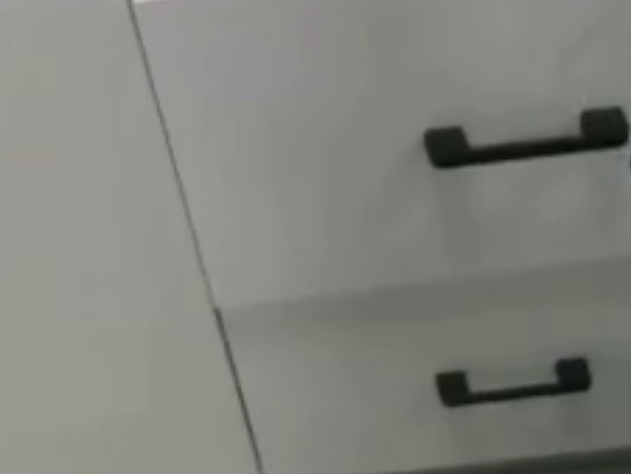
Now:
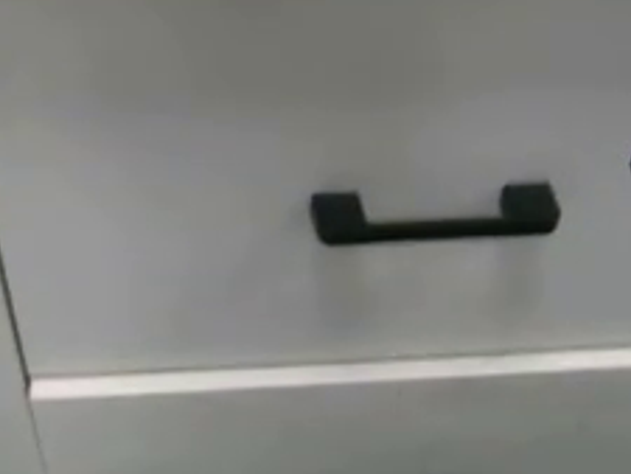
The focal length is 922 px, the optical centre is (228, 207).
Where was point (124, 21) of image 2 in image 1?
out of view
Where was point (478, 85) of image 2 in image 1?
out of view
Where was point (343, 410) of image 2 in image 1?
out of view
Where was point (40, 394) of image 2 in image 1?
out of view
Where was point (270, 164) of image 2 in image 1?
out of view
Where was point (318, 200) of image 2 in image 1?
out of view
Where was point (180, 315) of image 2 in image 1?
out of view
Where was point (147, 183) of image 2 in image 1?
out of view
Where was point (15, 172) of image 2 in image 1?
out of view
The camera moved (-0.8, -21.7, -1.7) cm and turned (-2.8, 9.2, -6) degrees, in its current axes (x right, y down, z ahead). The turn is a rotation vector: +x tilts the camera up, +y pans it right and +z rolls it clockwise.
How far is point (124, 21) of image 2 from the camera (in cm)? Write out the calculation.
Same point in image 1: out of view, so can't triangulate
Depth by eye: about 30.7 cm
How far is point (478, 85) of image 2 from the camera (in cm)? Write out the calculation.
Same point in image 1: out of view, so can't triangulate
Depth by eye: about 33.9 cm
